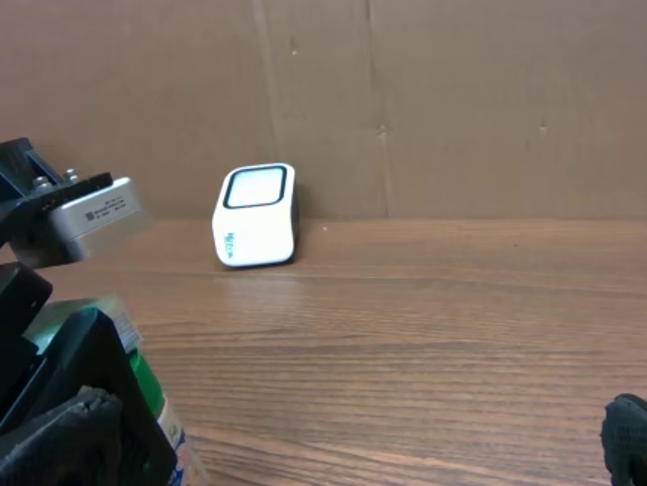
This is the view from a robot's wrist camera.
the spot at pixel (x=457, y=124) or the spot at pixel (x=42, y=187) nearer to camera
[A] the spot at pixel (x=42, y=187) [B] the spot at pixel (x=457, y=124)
[A]
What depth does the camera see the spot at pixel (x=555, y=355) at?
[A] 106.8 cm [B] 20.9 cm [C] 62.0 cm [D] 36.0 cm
[D]
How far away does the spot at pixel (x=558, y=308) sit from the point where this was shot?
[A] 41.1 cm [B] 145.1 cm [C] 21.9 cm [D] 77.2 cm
[A]
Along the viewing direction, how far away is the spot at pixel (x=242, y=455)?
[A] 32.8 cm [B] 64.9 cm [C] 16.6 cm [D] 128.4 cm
[A]
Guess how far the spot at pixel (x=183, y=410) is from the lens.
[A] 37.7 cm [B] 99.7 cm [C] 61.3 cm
[A]
